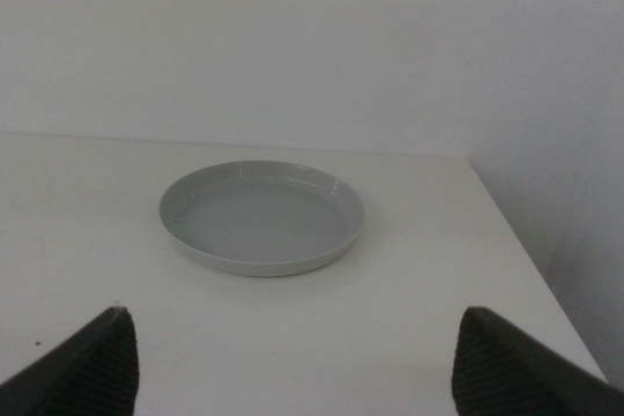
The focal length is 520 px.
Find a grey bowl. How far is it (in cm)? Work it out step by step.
Location: (262, 217)
Endpoints: (161, 218), (363, 218)
Span in pixels = 363 - 161 = 202 px
Actual span ~ 17.8 cm
Depth = focal length * actual span / span in pixels = 520 * 17.8 / 202 = 45.8 cm
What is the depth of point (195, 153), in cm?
60.9
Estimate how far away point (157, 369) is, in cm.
32.1
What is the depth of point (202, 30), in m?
0.567
